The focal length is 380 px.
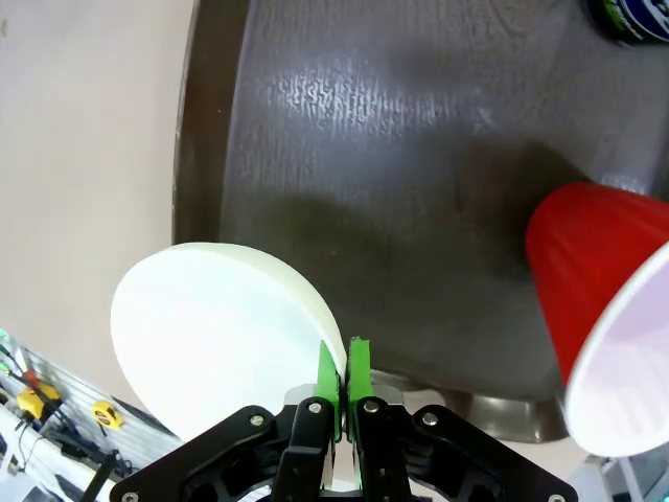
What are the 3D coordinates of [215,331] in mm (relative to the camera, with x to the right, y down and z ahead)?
(-53, 32, 162)

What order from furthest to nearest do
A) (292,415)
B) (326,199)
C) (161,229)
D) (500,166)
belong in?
(161,229) > (326,199) > (500,166) > (292,415)

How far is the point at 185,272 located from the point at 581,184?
193 millimetres

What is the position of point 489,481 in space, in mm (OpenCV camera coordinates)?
(37, 53, 74)

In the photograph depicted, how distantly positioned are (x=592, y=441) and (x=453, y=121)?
15.6 centimetres

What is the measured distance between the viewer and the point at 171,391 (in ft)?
0.540

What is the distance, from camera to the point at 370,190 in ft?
0.647

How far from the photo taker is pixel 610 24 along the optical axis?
0.120m

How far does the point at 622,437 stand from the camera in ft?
0.348

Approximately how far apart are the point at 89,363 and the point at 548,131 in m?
0.428

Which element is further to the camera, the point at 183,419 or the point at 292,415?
the point at 183,419

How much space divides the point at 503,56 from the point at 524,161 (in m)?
0.055

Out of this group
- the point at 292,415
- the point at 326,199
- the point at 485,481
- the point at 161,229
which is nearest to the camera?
the point at 485,481

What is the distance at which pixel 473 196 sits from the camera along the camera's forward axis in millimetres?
188

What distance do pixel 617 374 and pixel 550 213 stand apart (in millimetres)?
83

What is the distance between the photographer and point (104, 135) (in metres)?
0.219

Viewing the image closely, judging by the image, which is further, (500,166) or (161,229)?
(161,229)

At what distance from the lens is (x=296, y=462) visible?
0.077 metres

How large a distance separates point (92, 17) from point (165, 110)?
3.94 inches

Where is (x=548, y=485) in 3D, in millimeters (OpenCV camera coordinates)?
(49, 52, 66)

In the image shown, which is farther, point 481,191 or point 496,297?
point 496,297

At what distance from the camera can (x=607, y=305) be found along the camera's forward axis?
0.084 metres

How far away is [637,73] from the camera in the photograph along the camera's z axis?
0.458ft
